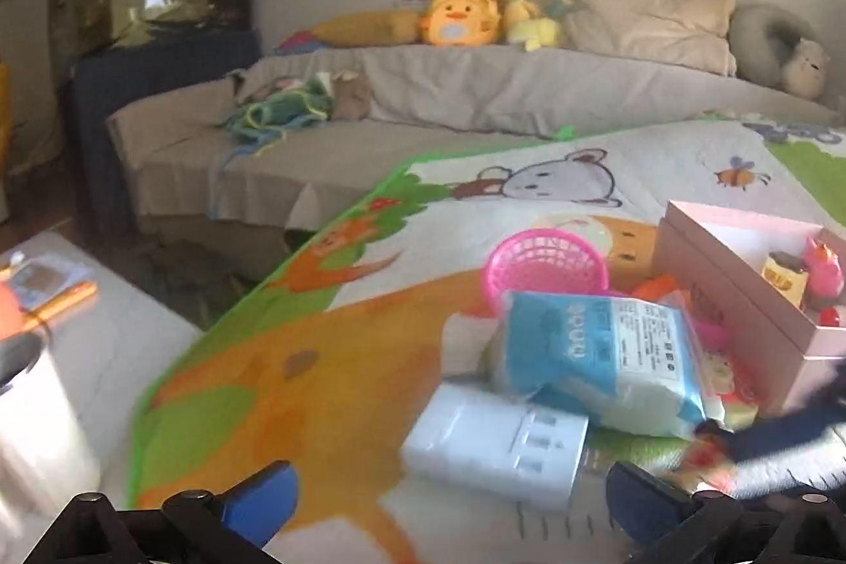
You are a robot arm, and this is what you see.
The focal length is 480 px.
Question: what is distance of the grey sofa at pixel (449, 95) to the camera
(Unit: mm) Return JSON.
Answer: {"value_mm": 1383}

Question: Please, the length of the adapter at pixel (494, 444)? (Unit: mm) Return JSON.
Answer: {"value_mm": 79}

